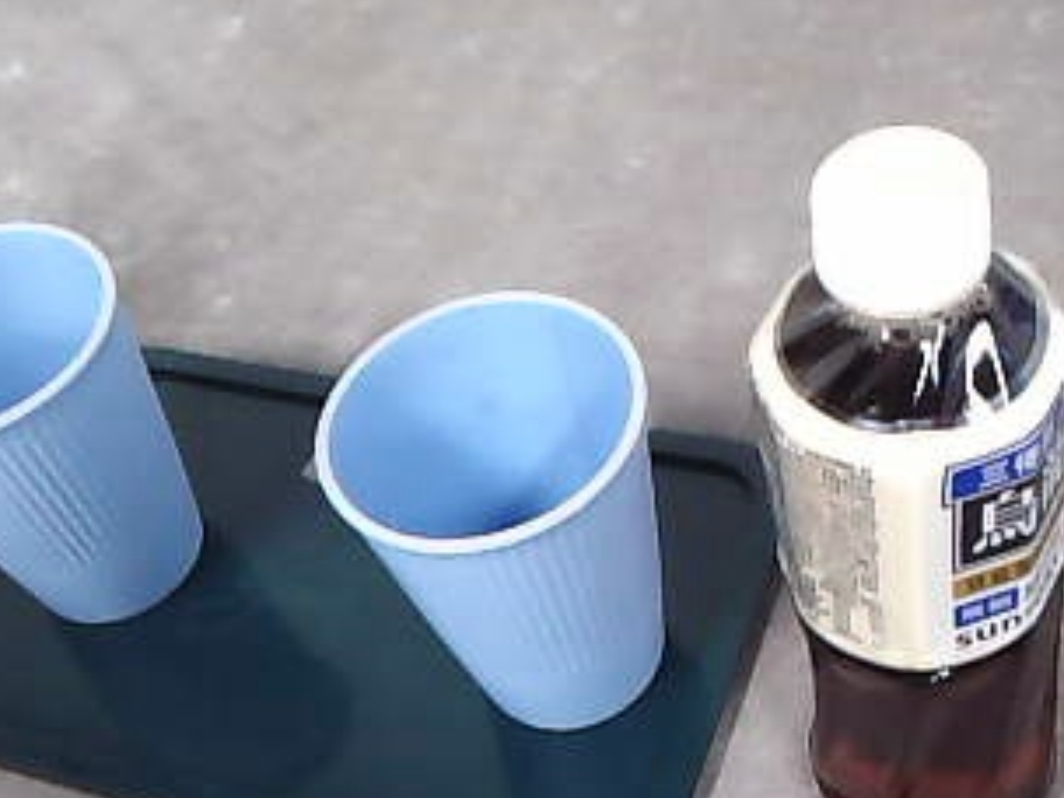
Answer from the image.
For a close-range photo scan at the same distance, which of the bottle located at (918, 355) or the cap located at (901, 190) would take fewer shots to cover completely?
The cap.
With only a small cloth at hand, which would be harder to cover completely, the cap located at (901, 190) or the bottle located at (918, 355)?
The bottle.
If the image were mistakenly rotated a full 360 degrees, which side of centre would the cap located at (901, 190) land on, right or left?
Right.
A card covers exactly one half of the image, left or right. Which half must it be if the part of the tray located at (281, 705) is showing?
Right.
